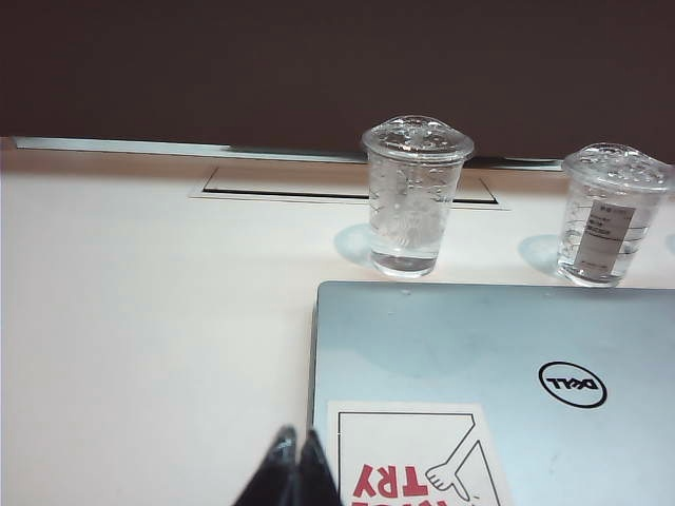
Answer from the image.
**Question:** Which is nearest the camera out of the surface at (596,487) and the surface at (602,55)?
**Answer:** The surface at (596,487) is nearer the lens.

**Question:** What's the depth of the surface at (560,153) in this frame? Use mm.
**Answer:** I'd say 718 millimeters.

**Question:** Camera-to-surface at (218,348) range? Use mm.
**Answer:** Estimated at 347 millimeters.

